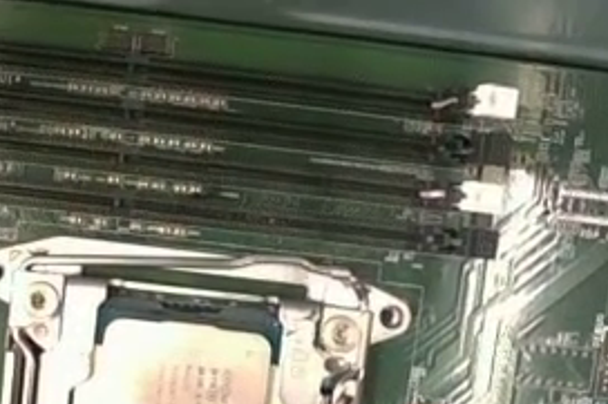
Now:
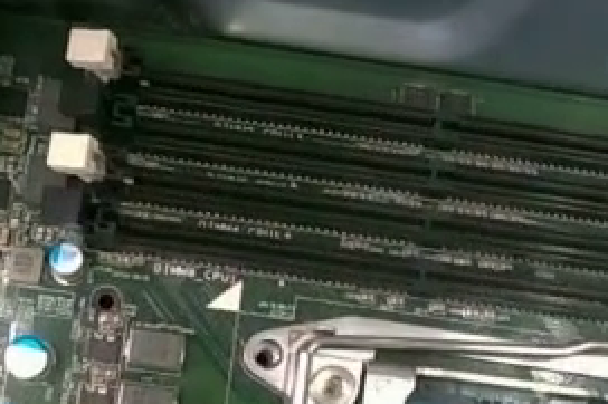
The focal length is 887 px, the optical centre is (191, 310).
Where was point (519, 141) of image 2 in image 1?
[209, 78]
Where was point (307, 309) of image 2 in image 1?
[27, 230]
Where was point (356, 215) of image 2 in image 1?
[65, 150]
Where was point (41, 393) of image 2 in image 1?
out of view
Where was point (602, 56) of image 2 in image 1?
[268, 4]
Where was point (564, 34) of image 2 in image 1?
out of view
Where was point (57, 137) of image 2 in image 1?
out of view
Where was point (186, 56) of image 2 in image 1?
out of view
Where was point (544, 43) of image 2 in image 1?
out of view
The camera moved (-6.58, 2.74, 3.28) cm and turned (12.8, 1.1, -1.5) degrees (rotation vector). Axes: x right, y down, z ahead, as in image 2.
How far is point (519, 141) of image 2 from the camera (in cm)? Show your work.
Same point in image 1: (209, 78)
Lens distortion: small
Without the rotation = (209, 78) rotated by (-12.8, -1.1, 1.5) degrees = (195, 282)
Shift in x = 195 − 519 = -324 px
Pixels from centre = 195 − 191 = 4 px
Depth = (focal length × move right − pixels from centre × move ahead) ÷ shift = (887 × (-6.58) − 4 × 3.28) ÷ (-324) = (-5836.46 − 13.12) ÷ (-324) = -5849.58 ÷ (-324) = 18.1 cm
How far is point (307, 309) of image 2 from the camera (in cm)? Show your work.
Same point in image 1: (27, 230)
Lens distortion: small
Without the rotation = (27, 230) rotated by (-12.8, -1.1, 1.5) degrees = (8, 425)
Shift in x = 8 − 307 = -299 px
Pixels from centre = 8 − 191 = -183 px
Depth = (focal length × move right − pixels from centre × move ahead) ÷ shift = (887 × (-6.58) − (-183) × 3.28) ÷ (-299) = (-5836.46 − (-600.24)) ÷ (-299) = -5236.22 ÷ (-299) = 17.5 cm
